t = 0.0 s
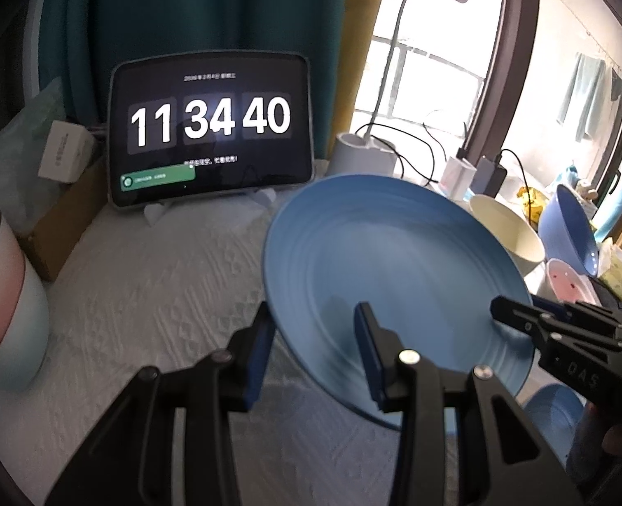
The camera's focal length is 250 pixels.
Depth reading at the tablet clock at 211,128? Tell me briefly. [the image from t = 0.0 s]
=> Maybe 9 inches.
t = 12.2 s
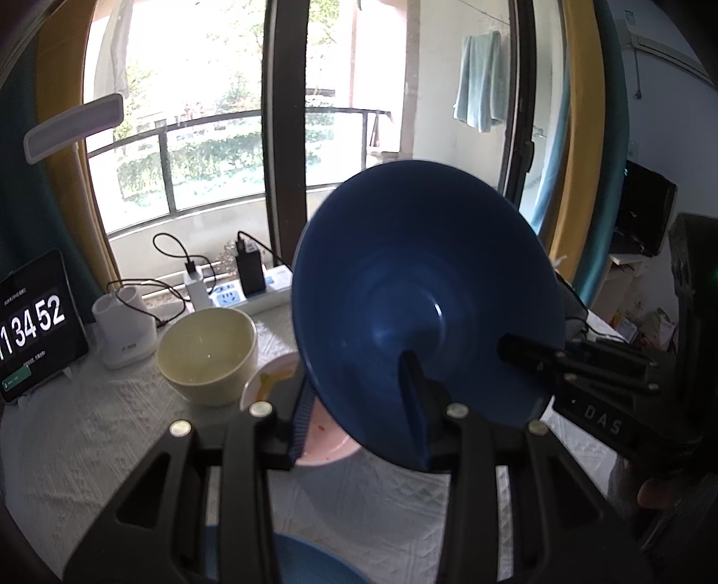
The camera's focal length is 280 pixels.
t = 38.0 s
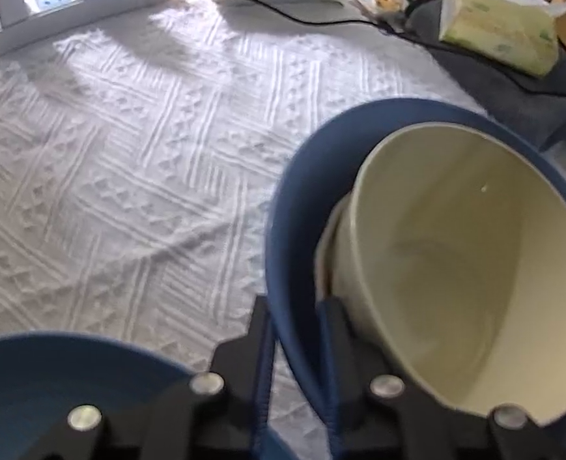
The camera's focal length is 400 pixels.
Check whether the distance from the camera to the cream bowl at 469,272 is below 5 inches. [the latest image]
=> No.
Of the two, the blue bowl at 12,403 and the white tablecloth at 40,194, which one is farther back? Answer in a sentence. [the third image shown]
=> I'd go with the white tablecloth.
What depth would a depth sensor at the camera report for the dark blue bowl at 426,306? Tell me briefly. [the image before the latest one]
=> Roughly 8 inches from the viewpoint.
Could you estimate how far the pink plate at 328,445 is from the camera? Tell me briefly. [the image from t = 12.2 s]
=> Estimated at 9 inches.
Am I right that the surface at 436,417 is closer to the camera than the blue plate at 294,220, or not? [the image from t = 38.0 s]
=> Yes.
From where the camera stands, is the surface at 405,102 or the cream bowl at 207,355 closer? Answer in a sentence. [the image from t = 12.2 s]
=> The cream bowl at 207,355 is in front.
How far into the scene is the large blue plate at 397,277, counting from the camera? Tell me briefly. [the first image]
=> Somewhere near 6 inches.
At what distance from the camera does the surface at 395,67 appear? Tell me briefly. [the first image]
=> Around 55 inches.
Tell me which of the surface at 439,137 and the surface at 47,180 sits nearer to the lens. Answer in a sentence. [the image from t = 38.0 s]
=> The closer one is the surface at 439,137.
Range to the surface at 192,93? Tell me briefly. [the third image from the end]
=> Estimated at 8 inches.
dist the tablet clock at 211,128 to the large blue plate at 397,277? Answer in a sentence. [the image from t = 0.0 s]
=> That's roughly 9 inches.
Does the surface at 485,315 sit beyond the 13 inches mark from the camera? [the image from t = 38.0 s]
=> No.
